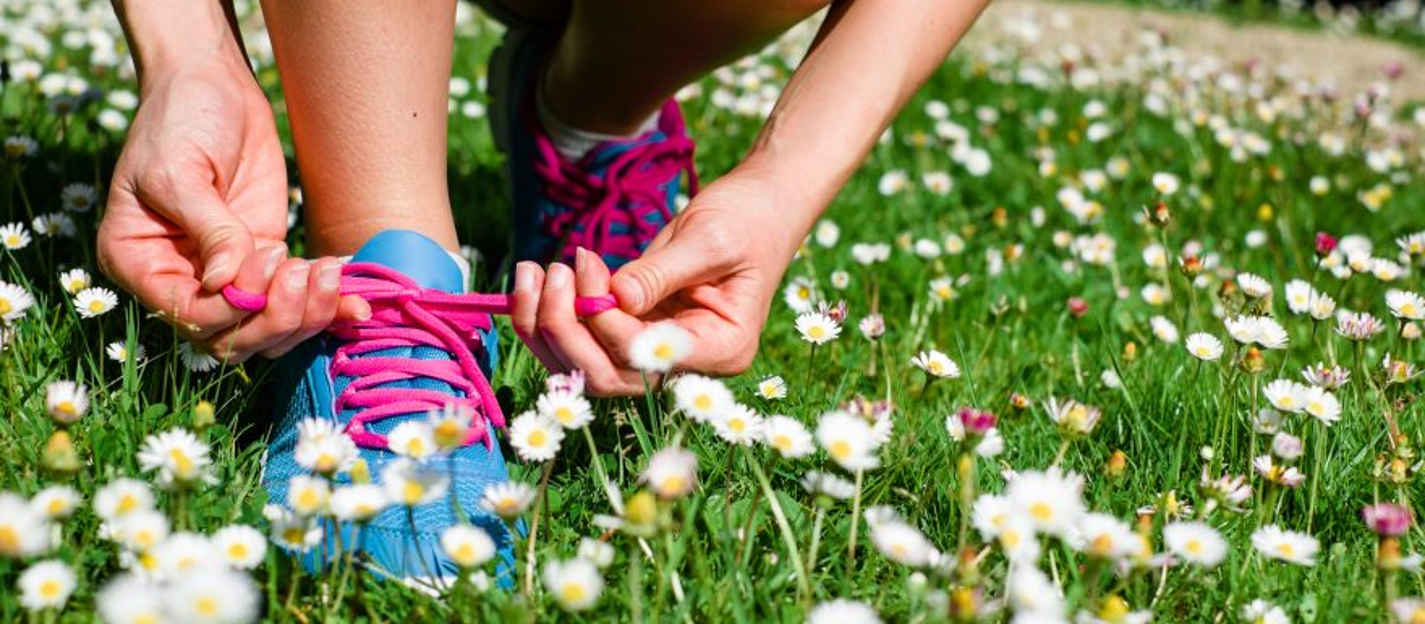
the blue running shoe at x=392, y=393 z-depth ... 97 cm
viewer distance to the flower stem at x=781, y=525 ... 89 cm
d(pixel x=373, y=60, pixel x=1030, y=498) ... 39 cm
3D dist the flower stem at x=781, y=525 to the blue running shoe at x=392, y=393 ... 21 cm
estimated 3D distance, pixel x=530, y=248 to pixel x=587, y=62 ... 13 cm
pixel x=530, y=248 distance from viewpoint ... 131 cm
measured depth of pixel x=1030, y=498 ... 84 cm
